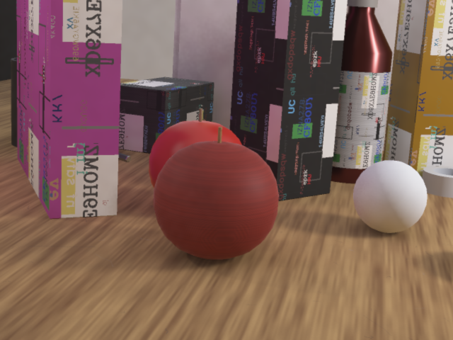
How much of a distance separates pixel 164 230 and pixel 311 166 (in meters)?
0.219

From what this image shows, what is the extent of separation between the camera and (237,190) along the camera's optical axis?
45.9cm

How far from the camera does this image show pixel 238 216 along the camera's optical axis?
1.509 feet

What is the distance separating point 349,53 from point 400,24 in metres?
0.096

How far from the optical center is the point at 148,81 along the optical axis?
2.837 feet

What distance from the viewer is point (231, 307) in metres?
0.420

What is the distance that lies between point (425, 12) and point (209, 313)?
0.425 m

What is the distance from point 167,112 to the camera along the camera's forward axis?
31.40 inches

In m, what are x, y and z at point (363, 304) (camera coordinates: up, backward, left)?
(-0.078, -0.435, -0.079)

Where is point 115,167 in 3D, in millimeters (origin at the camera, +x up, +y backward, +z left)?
(2, -570, 84)

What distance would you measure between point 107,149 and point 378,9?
0.440 m

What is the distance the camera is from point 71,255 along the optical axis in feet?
1.601

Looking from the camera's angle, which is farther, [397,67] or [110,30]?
[397,67]

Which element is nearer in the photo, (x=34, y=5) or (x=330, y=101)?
(x=34, y=5)

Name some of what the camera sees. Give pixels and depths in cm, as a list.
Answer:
- ball (390, 196): 54.8 cm
- box (160, 108): 79.4 cm

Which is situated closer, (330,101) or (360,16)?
(330,101)

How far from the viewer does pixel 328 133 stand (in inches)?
26.28

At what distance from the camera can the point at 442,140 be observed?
74.0cm
